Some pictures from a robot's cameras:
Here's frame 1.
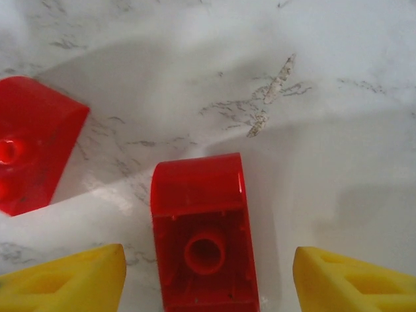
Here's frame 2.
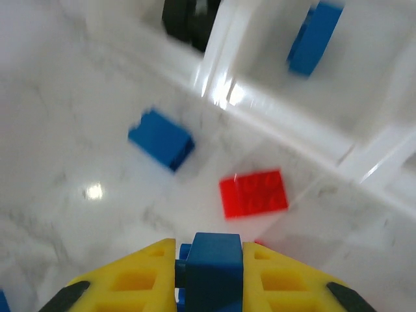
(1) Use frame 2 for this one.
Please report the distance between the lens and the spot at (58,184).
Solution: The camera is 22.1 centimeters from the spot at (58,184).
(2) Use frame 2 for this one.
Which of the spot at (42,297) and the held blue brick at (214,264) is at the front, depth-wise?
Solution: Looks like the held blue brick at (214,264).
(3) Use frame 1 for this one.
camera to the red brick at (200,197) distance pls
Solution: It's about 8.5 centimeters away.
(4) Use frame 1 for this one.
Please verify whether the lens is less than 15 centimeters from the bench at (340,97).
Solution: Yep.
